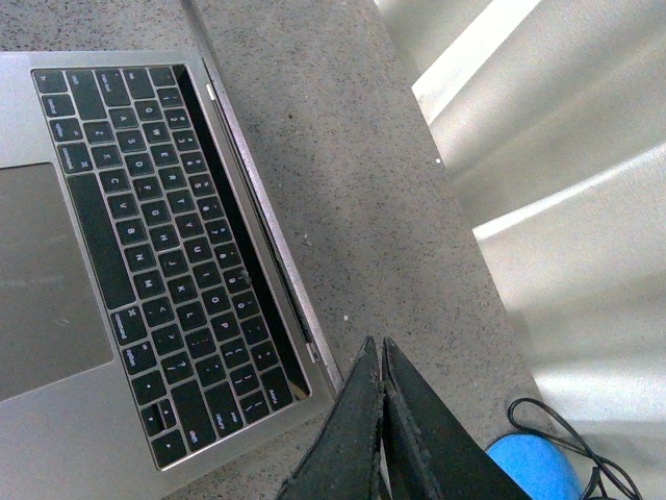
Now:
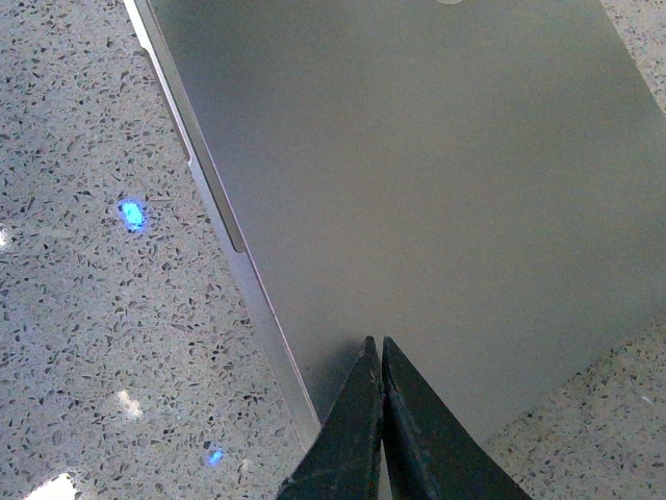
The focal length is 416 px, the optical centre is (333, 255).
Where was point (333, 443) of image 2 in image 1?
on the gripper
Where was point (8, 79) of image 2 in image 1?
out of view
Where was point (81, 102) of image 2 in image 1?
out of view
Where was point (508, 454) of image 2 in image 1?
out of view
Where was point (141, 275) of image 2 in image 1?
out of view
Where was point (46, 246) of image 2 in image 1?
out of view
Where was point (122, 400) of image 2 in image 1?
out of view
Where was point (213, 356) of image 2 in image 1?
out of view
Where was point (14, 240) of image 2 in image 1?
out of view
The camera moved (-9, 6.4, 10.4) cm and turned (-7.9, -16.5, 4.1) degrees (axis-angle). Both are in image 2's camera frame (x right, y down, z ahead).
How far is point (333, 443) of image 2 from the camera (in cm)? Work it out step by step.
In image 1: it moves with the camera, so can't triangulate
Estimated depth ≈ 6.5 cm
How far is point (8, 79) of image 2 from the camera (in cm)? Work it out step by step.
In image 1: out of view, so can't triangulate
Estimated depth ≈ 16.2 cm
